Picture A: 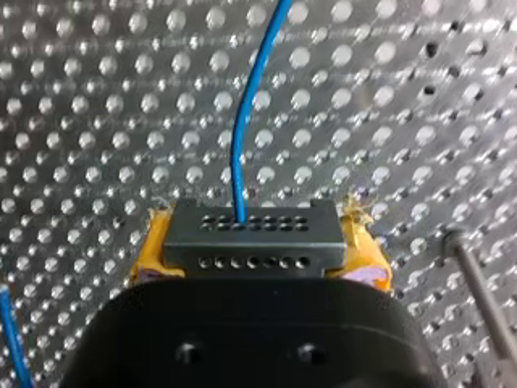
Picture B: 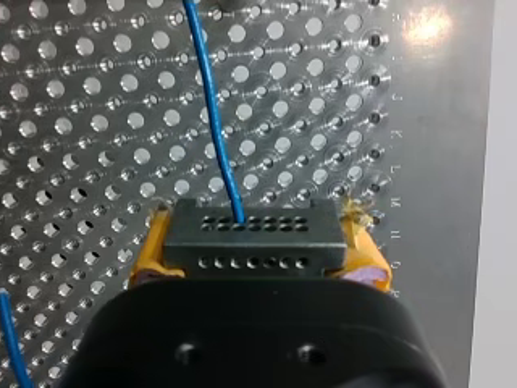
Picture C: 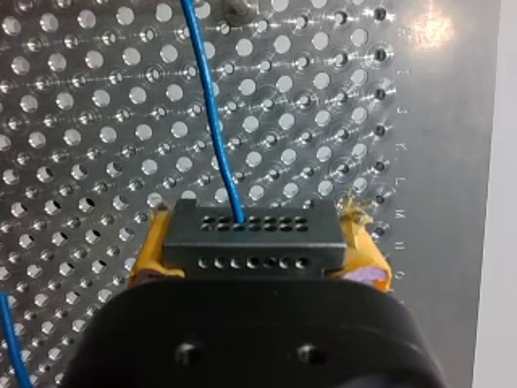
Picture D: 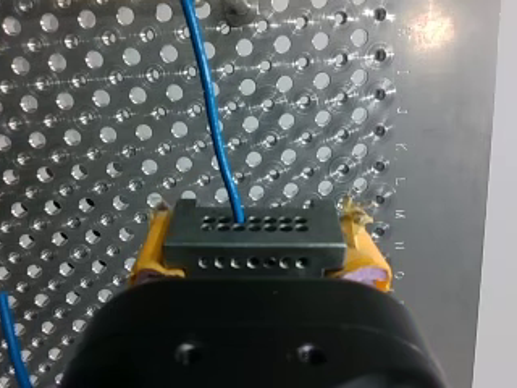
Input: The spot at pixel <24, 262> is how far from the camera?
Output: The spot at pixel <24, 262> sits about 296 mm away.
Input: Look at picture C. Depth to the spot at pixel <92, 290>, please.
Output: Roughly 301 mm.
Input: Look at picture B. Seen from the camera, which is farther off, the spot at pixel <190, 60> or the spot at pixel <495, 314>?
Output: That would be the spot at pixel <495, 314>.
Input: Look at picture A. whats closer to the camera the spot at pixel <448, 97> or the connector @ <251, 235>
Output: Pretty sure it's the connector @ <251, 235>.
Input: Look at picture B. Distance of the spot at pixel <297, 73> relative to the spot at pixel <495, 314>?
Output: approx 202 mm
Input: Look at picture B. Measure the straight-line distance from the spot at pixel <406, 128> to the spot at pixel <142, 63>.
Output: My estimate is 147 mm.
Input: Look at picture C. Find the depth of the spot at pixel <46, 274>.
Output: Estimated at 298 mm.
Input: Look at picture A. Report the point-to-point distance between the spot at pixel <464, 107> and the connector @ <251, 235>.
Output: The distance is about 159 mm.
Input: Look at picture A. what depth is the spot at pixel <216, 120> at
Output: Its depth is about 256 mm.
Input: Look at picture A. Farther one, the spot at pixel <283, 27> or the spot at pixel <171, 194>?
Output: The spot at pixel <171, 194>, by depth.
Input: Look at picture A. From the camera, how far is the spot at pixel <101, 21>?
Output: About 248 mm.
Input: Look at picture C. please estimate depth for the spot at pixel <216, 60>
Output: The depth is 259 mm.
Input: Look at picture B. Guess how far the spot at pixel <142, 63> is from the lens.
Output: Its depth is about 258 mm.
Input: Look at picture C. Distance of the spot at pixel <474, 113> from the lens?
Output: The depth is 267 mm.
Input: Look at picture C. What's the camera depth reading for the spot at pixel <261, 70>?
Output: Approximately 261 mm.
